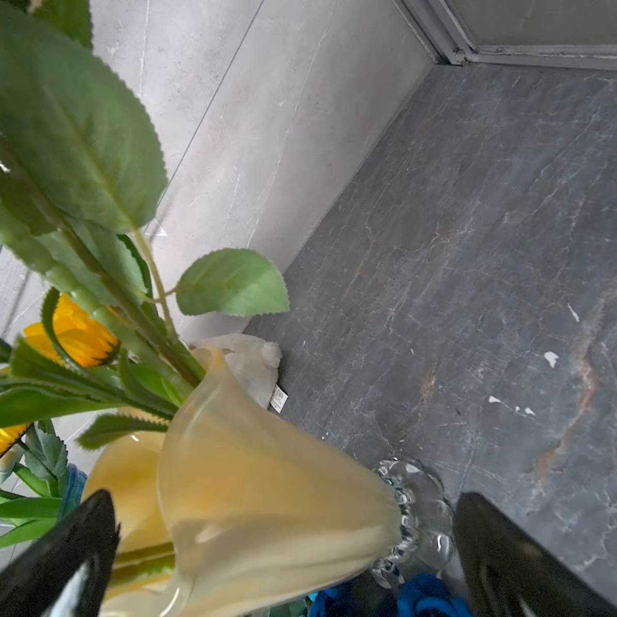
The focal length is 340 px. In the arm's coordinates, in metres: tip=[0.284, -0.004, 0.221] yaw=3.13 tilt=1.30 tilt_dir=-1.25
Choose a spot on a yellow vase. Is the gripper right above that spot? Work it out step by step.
Yellow vase: pixel (276, 517)
Where the gripper would land: (572, 563)
Error right in the picture ≈ -0.062 m
Error up in the picture ≈ 0.010 m
Picture right, in the arm's axes = (cos(yaw), sin(yaw)) = (cos(3.13), sin(3.13)) = (-1.000, 0.012)
Picture up, in the arm's axes = (-sin(yaw), cos(yaw)) = (-0.012, -1.000)
Move = error right · picture right + error up · picture up = -0.062 · (-1.000, 0.012) + 0.010 · (-0.012, -1.000) = (0.062, -0.011) m
New position = tip + move = (0.284, -0.004) + (0.062, -0.011) = (0.346, -0.015) m
Distance to move = √(0.062² + (-0.011)²) = 0.063 m
Lined up (within 0.02 m)? 0.063 ≥ 0.02, so no
